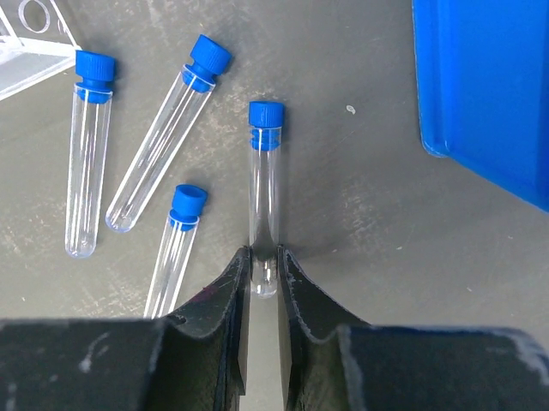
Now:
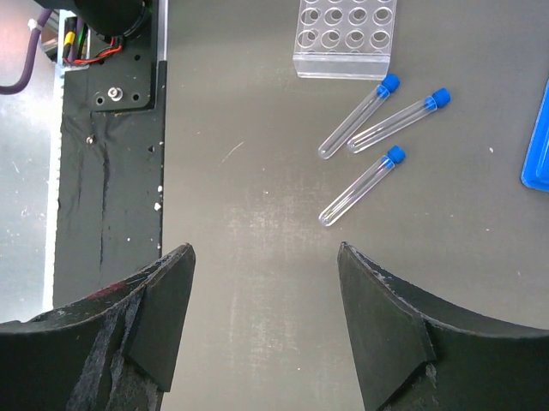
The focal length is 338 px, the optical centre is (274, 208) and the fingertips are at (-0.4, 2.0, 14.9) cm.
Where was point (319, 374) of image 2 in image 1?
out of view
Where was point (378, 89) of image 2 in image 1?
[82, 95]
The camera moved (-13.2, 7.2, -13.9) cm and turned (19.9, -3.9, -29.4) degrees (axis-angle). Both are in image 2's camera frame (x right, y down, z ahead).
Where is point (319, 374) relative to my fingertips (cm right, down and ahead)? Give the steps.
Same point in image 1: out of view, so can't triangulate
Estimated depth ~ 28.1 cm
Right of the camera ~ 3.8 cm
Down from the camera ~ 14.0 cm
From the fingertips = (right, down, depth) - fingertips = (3.8, 14.0, 28.1) - (-0.4, 2.0, 14.9) = (4.2, 12.0, 13.2) cm
Would the fingertips close on that exact spot? no
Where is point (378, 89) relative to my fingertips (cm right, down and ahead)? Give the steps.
Same point in image 1: (82, 95)
Lens distortion: small
With the camera's turn undone = (82, 95) rotated by (-19.9, 3.9, 29.4) degrees = (168, 149)
Parallax in x = 168 - 378 = -210 px
Pixels from centre = 168 - 274 = -106 px
Depth = (focal length * move right - pixels from centre * move ahead) / parallax = (338 * (-13.2) - (-106) * (-13.9)) / (-210) = (-4461.6 - 1473.4) / (-210) = -5935 / (-210) = 28.3 cm
Right of the camera = (x - centre x) * depth / focal length = (378 - 274) * 28.3 / 338 = 8.7 cm
Down from the camera = (y - centre y) * depth / focal length = (89 - 208) * 28.3 / 338 = -10.0 cm
From the fingertips = (right, down, depth) - fingertips = (8.7, -10.0, 28.3) - (-0.4, 2.0, 14.9) = (9.1, -12.0, 13.4) cm
Would the fingertips close on that exact spot? no
